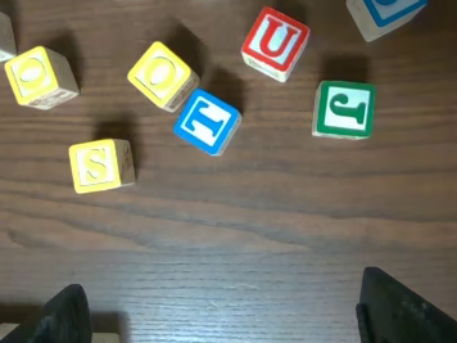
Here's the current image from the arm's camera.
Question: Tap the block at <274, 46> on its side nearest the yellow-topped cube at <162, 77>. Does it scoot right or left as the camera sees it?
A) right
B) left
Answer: A)

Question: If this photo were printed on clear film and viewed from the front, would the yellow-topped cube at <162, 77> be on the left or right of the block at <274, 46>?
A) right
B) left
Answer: B)

